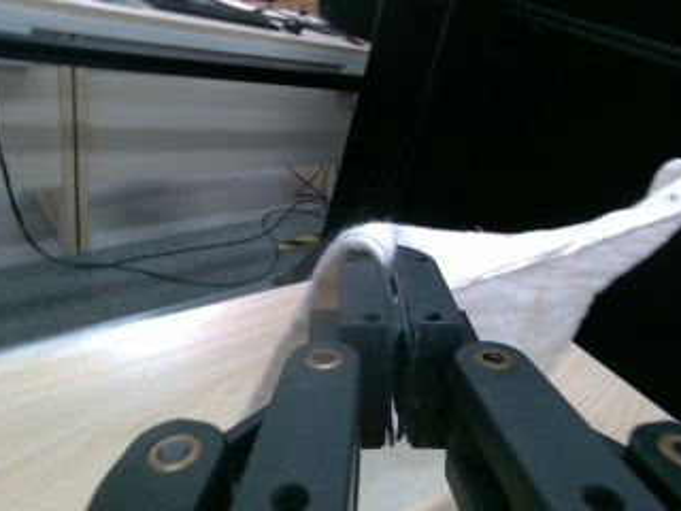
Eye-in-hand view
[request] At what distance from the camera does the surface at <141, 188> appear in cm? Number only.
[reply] 187
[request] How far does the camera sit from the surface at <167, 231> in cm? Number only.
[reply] 170
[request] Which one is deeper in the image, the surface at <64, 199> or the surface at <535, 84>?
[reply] surface at <64, 199>
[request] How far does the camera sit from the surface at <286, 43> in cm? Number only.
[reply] 122
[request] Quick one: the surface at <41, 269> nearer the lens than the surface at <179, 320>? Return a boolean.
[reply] False
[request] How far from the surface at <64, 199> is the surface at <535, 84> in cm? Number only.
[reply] 133
